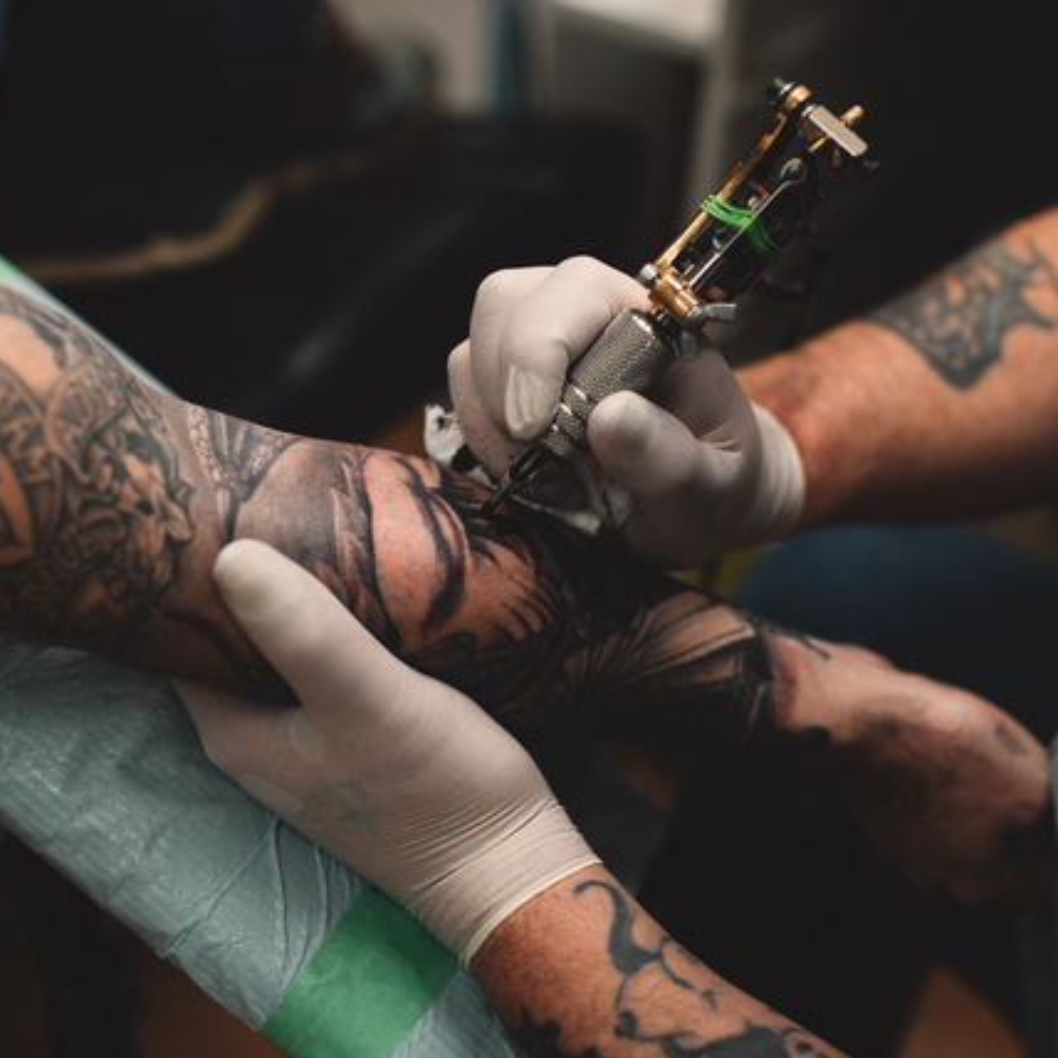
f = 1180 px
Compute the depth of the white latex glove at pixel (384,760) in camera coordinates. 0.372 meters
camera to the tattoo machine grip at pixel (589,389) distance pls 0.366 meters
